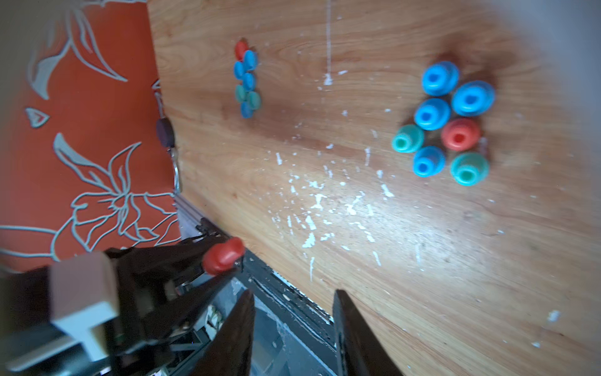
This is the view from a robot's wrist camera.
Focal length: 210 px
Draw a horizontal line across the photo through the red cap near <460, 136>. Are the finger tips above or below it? Below
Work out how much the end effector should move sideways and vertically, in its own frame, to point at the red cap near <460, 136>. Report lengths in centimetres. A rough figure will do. Right by 13 centimetres, then up by 4 centimetres
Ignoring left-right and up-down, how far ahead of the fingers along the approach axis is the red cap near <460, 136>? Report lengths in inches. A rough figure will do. 4 inches
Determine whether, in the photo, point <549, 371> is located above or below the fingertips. Below
